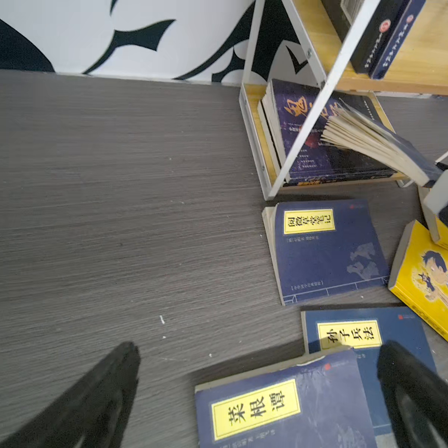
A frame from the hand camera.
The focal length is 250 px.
**On which side should I place a label so it stays clear of the dark book at pixel <326, 251>, right or left? Answer in JSON.**
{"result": "left"}

**Sweeping upward from the bottom border of the picture, would the navy book at pixel <291, 403> be reached before the dark book at pixel <326, 251>? Answer in JSON.**
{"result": "yes"}

**Seen from the camera, would moving rightward make the gripper's sideways miss of the dark book at pixel <326, 251> worse? Answer in JSON.**
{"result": "no"}

